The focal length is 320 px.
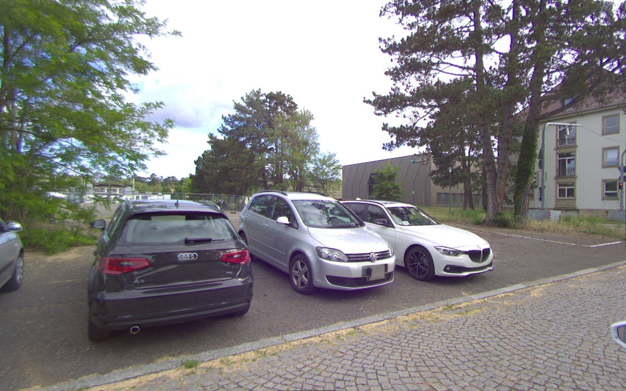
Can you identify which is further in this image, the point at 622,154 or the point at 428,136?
the point at 622,154

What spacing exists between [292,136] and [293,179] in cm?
613

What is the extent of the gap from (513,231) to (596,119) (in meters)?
33.9

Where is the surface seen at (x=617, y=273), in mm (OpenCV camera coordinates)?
(6585, 1588, 7002)

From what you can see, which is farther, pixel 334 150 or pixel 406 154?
pixel 406 154

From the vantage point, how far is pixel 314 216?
7.00m

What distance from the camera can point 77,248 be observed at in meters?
7.49

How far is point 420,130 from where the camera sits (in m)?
15.8

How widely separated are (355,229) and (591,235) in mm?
13512

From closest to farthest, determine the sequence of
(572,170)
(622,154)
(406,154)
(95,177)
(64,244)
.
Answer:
(64,244) < (95,177) < (622,154) < (572,170) < (406,154)

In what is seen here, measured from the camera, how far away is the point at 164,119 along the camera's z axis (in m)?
10.7

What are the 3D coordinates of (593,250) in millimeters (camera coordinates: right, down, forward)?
(8656, 1572, 9995)

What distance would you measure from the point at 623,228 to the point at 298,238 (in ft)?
52.7

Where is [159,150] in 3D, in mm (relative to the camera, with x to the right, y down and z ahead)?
(-6737, -1967, 13863)

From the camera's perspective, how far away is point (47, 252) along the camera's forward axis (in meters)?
7.00

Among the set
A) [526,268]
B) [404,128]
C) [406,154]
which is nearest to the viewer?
[526,268]

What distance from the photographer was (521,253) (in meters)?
8.92

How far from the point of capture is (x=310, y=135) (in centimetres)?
4595

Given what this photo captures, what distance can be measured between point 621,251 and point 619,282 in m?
5.10

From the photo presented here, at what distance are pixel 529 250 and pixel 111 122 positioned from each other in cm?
1292

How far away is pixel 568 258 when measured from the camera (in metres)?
8.51

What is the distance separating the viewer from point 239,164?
154 ft

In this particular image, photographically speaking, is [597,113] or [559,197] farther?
[559,197]
